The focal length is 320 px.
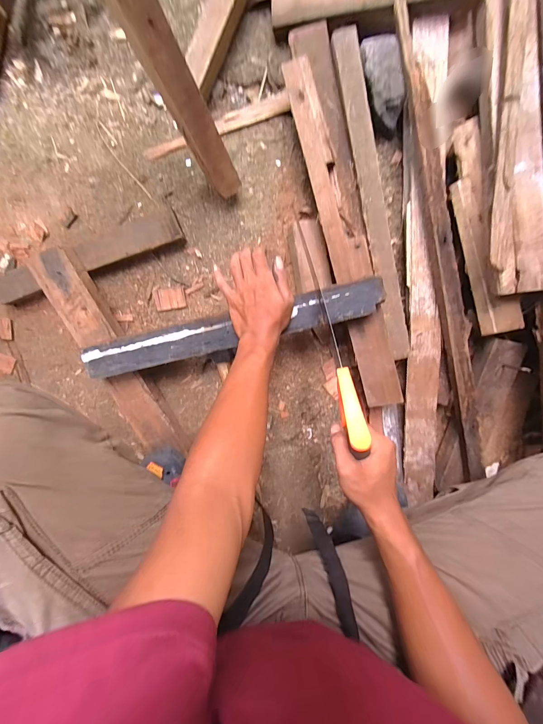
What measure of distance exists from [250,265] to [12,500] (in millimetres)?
372

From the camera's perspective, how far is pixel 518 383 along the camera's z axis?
1.928 feet

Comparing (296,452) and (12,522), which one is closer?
(12,522)

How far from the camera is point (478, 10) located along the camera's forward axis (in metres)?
0.486

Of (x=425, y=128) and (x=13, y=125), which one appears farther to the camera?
(x=13, y=125)

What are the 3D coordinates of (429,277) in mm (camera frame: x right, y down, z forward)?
(277, -149, 556)

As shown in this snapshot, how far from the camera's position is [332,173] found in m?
0.522

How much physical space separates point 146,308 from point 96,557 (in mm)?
432

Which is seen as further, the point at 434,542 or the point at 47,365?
the point at 47,365

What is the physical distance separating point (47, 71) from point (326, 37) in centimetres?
49.1

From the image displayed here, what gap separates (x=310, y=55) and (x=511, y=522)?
0.722 m

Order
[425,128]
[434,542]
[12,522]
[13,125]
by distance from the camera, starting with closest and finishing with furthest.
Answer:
[12,522], [434,542], [425,128], [13,125]

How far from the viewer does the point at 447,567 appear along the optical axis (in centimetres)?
36.5

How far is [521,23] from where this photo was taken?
440 millimetres

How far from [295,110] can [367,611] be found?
2.332 ft

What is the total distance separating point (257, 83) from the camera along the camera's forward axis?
1.858ft

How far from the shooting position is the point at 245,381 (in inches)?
14.73

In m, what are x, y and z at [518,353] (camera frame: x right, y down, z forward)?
(0.433, -0.015, 0.556)

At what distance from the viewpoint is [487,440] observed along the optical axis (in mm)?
596

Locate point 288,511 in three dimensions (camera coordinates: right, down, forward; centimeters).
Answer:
(3.5, 31.2, 66.1)

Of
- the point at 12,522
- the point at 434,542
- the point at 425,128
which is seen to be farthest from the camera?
the point at 425,128

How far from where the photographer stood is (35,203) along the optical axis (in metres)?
0.564

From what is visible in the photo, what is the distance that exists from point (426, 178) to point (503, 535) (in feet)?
1.673
